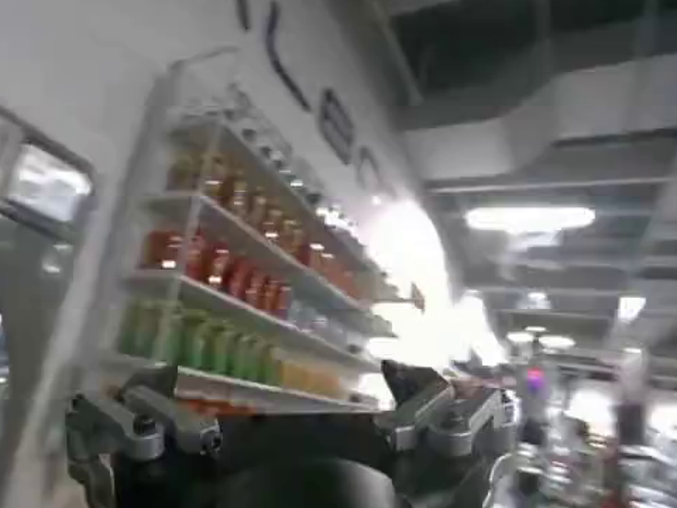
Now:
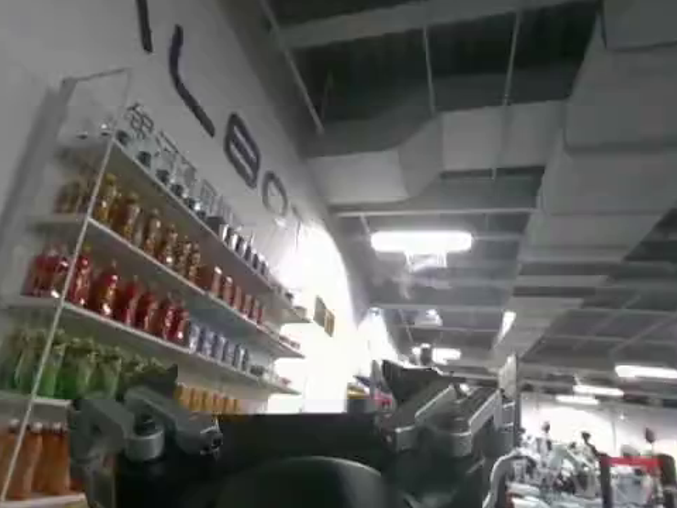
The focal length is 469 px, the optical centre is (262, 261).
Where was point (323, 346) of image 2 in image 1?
[417, 327]
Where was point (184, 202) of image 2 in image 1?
[285, 179]
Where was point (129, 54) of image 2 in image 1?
[228, 32]
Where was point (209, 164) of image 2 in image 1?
[305, 140]
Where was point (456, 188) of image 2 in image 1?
[571, 158]
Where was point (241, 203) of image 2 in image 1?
[336, 180]
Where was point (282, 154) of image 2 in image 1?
[376, 128]
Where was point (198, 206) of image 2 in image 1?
[298, 183]
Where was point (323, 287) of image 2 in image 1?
[417, 266]
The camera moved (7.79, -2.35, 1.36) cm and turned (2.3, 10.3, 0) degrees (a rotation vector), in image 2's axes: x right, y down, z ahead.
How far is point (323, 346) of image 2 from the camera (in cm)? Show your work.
Same point in image 1: (417, 327)
Lens distortion: small
With the camera's turn undone = (417, 327) rotated by (-2.3, -10.3, 0) degrees = (328, 343)
Parallax in x = 328 - 323 = 5 px, too small to triangulate
Depth ≈ 558.5 cm
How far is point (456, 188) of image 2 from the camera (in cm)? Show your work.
Same point in image 1: (571, 158)
Lens distortion: small
With the camera's turn undone = (571, 158) rotated by (-2.3, -10.3, 0) degrees = (460, 186)
Parallax in x = 460 - 456 = 4 px, too small to triangulate
Depth ≈ 526.8 cm
